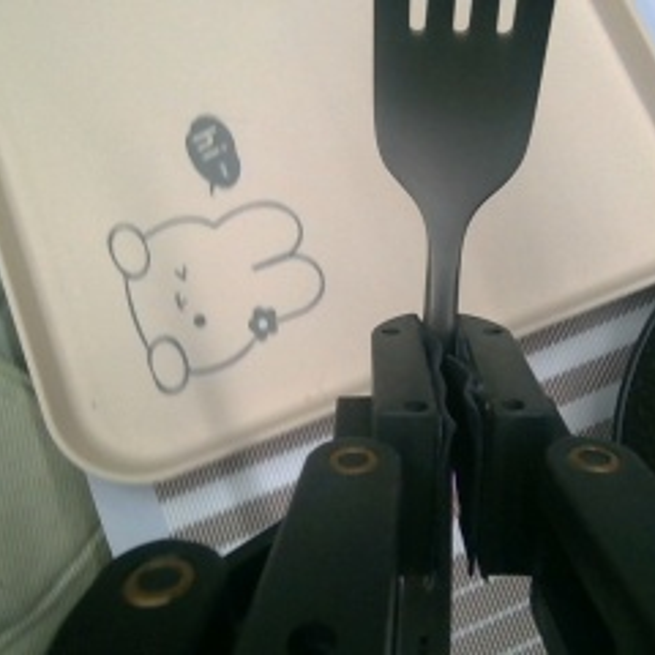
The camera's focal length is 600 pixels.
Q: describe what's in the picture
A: A black gripper holds a dark fork over a beige tray printed with a cartoon bunny and a speech bubble, with a striped cloth or mat underneath.
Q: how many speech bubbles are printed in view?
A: There is one speech bubble.
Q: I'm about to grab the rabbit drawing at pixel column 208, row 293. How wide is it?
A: 0.068 meters.
